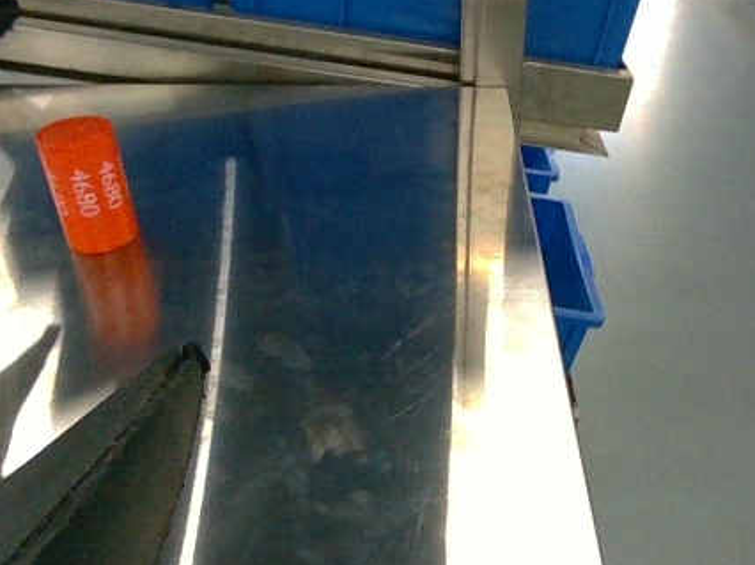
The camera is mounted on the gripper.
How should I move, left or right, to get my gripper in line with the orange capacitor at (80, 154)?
left

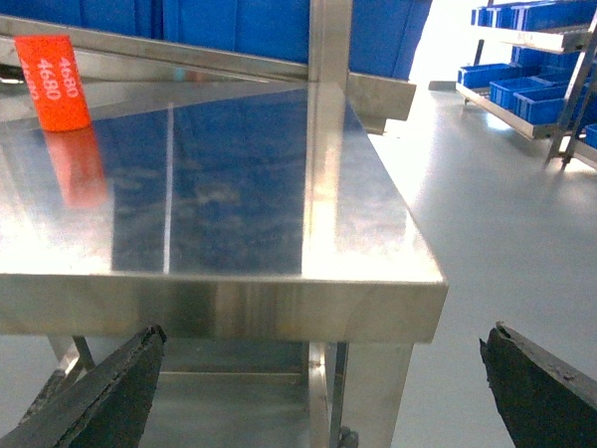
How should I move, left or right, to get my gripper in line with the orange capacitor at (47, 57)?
left

